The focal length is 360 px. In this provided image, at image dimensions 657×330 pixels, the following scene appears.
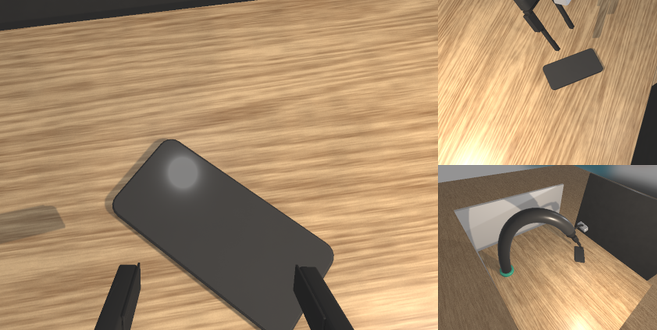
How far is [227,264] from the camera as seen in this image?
10.11 inches

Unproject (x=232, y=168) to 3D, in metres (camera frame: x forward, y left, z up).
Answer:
(0.292, -0.011, -0.003)

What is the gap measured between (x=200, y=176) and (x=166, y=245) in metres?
0.058

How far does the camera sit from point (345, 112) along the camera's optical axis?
316mm

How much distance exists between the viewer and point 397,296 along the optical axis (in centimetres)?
26.2

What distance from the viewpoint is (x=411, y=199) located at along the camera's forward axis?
0.289 meters

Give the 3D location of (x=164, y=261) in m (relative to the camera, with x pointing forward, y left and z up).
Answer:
(0.264, 0.041, -0.071)

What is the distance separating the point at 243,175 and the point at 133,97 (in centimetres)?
12.0

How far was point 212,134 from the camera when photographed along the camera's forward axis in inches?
11.92

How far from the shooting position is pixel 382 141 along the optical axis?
307 millimetres

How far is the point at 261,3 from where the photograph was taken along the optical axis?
1.174ft

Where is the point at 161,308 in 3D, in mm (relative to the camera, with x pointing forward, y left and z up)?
(252, 41, -101)

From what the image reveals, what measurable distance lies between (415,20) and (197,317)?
336mm

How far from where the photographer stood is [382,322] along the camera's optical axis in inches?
10.05

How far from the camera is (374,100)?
32.1 centimetres
